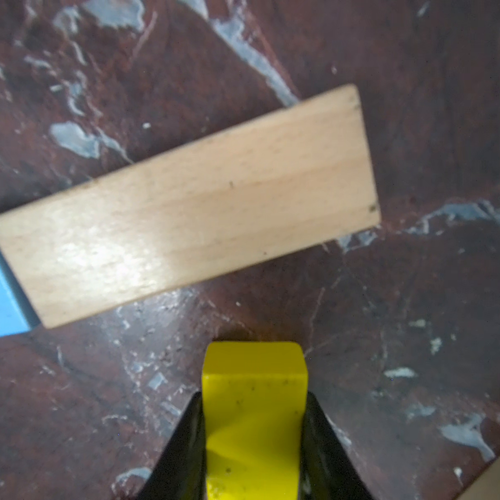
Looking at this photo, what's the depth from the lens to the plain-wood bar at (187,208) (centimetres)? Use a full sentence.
The plain-wood bar at (187,208) sits 6.5 centimetres from the camera.
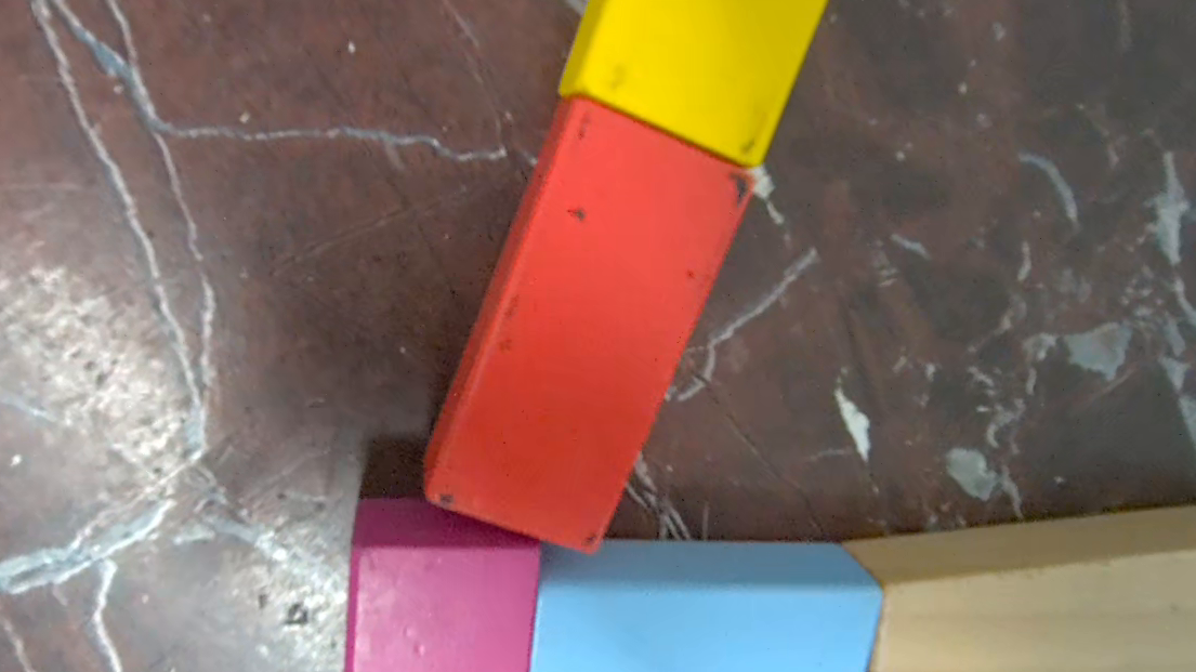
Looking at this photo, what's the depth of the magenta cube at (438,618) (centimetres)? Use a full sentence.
The magenta cube at (438,618) sits 11.5 centimetres from the camera.
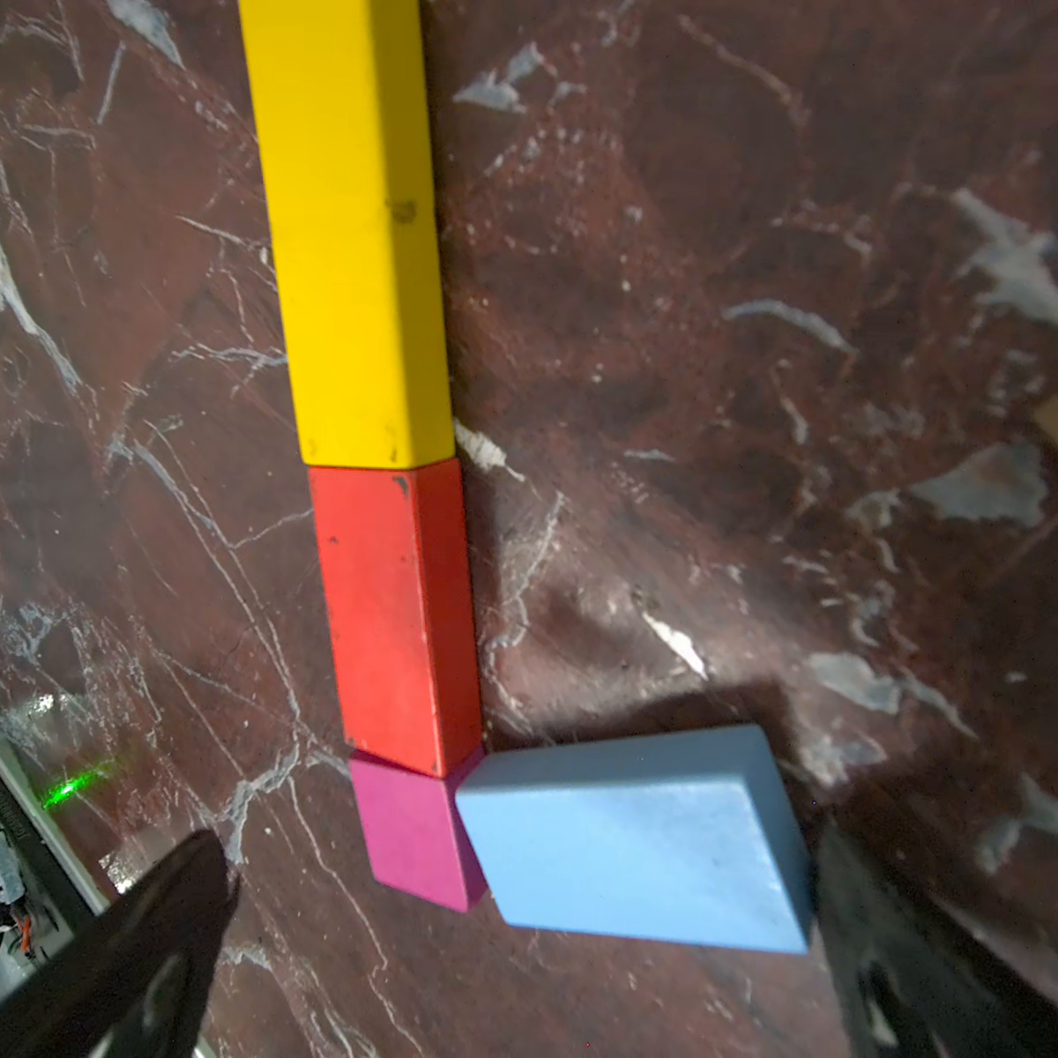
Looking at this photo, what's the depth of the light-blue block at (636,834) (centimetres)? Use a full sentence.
The light-blue block at (636,834) sits 10.1 centimetres from the camera.
